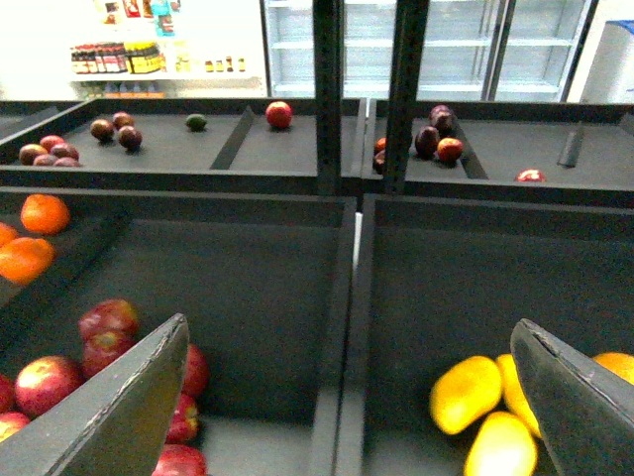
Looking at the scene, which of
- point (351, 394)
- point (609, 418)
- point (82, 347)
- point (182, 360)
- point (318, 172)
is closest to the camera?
point (609, 418)

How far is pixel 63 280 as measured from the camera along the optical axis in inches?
30.25

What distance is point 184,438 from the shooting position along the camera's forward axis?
0.46 m

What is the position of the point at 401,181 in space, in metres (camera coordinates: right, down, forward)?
(0.180, -0.130, 0.842)

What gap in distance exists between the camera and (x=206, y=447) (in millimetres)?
471

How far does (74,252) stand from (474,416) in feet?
2.56

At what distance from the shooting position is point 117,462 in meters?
0.07

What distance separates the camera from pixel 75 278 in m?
0.79

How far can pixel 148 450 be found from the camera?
3.19 inches

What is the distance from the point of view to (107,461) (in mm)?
68

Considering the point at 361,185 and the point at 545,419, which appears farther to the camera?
the point at 361,185

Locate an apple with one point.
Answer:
(279, 113)

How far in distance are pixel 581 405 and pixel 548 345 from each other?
0.01 meters

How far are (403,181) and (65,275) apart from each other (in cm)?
71.2

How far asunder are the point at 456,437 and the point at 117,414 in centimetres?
48.7

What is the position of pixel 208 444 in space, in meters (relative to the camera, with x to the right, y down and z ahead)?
(-0.132, 0.245, 0.475)

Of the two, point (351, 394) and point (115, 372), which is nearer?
point (115, 372)

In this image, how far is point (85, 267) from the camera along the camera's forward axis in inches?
32.11

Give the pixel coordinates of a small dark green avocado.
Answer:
[196, 121]
